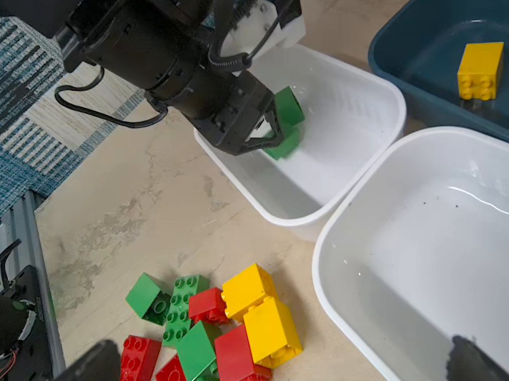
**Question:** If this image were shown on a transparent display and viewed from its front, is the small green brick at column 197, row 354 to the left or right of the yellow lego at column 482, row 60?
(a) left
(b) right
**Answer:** a

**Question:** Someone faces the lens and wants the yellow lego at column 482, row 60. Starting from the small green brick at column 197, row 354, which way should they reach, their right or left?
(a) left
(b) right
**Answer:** a

